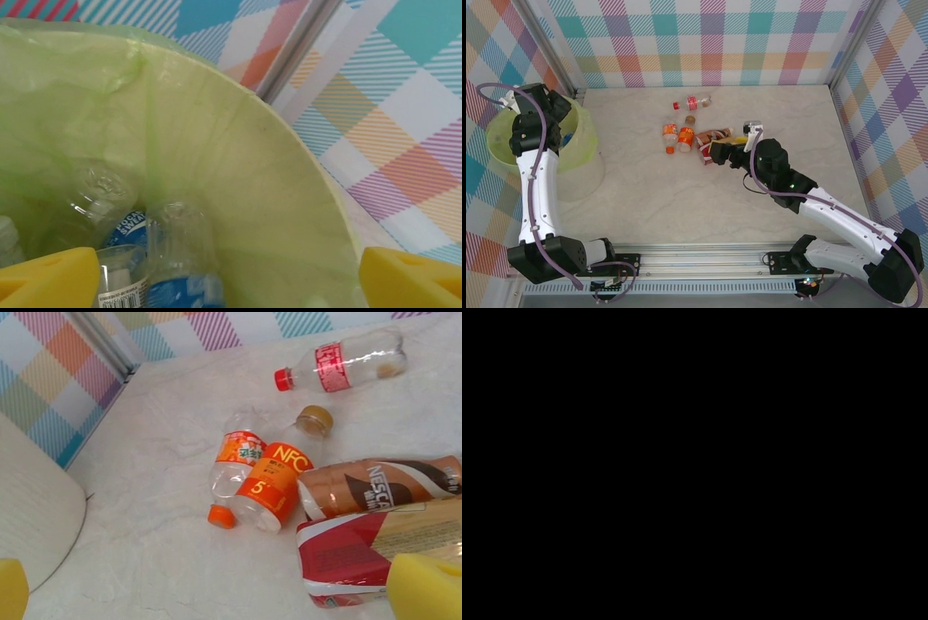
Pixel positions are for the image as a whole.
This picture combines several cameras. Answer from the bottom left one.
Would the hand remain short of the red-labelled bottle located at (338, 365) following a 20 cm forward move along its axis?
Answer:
Yes
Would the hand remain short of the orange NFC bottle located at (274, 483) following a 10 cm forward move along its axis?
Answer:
Yes
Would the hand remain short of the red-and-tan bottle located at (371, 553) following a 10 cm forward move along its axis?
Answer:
Yes
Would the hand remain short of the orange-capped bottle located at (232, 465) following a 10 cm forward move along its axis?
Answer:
Yes
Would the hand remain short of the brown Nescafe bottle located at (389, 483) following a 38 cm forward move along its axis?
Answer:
No
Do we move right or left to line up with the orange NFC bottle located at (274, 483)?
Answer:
right
